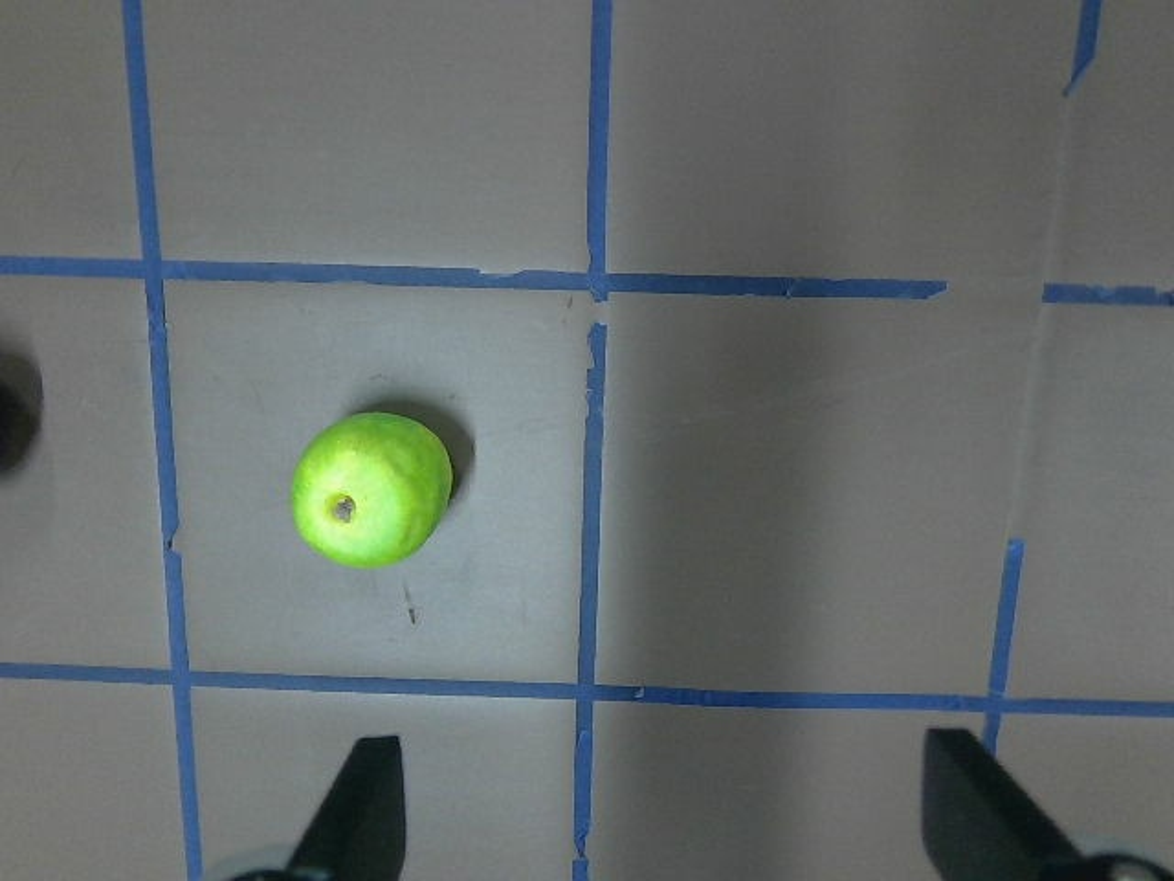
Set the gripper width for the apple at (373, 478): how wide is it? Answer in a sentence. Side to side, the width of the apple at (373, 478) is about 0.071m.
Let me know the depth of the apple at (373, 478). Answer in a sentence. In camera coordinates, the apple at (373, 478) has a depth of 0.405m.
